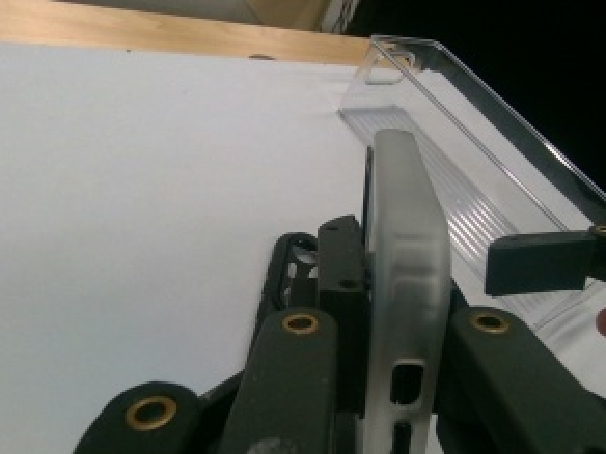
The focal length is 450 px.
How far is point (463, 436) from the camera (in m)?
0.07
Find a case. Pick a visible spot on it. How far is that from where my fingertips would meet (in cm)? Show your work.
Where the fingertips would meet: at (359, 257), depth ≈ 11.2 cm
Case: at (407, 311), depth ≈ 7.6 cm
Ahead = object depth - fingertip depth = 7.6 - 11.2 = -3.6 cm
Right of the fingertips ≈ 0.5 cm
Down from the fingertips ≈ 0.9 cm
Straight-line distance = √(ahead² + right² + down²) = √((-3.6)² + 0.5² + 0.9²) = 3.7 cm
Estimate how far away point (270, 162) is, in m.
0.33
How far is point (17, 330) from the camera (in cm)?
18.8
